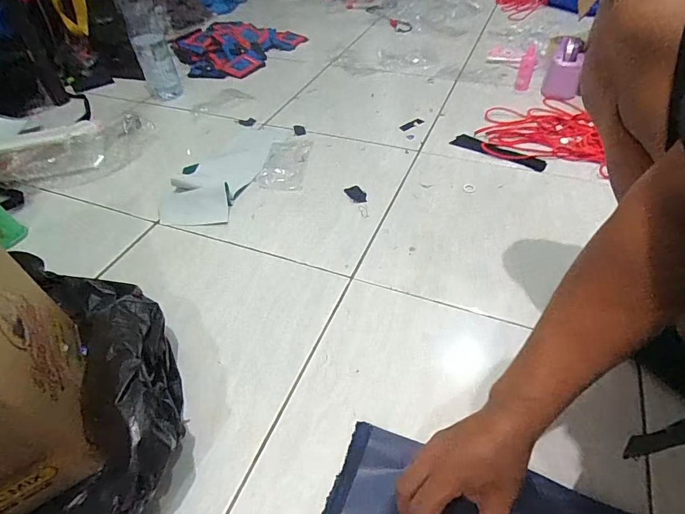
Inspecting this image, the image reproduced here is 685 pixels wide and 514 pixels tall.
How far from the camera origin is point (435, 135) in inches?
36.49

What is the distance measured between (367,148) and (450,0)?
1.095m

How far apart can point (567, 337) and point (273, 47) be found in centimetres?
127.1

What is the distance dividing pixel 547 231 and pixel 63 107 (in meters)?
1.226

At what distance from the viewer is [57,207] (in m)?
0.790

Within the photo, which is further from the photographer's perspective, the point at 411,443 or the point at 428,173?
the point at 428,173

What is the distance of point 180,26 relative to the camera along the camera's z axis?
1438 mm

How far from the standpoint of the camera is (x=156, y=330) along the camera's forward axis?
0.496m

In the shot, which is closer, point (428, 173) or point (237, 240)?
point (237, 240)

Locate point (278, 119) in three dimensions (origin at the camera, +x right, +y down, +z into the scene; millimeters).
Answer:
(-162, -345, 1012)

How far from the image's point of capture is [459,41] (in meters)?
1.333

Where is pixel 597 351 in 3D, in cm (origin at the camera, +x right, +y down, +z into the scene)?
(21.1, 7.8, 33.2)

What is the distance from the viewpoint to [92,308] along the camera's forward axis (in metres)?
0.559

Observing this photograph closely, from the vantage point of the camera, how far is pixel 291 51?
1309mm

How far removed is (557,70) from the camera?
99.4cm

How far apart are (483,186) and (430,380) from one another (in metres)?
0.433

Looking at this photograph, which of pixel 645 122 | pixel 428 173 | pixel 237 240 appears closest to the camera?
pixel 645 122

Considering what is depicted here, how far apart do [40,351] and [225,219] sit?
378 millimetres

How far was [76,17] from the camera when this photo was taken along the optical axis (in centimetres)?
117.7

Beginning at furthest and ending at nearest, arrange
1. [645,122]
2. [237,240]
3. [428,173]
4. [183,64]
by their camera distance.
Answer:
[183,64] > [428,173] > [237,240] > [645,122]

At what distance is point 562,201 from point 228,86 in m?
0.911

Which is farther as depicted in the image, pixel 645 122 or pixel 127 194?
pixel 127 194

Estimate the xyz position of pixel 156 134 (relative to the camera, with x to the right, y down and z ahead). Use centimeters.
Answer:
(-43.4, -28.5, 93.6)
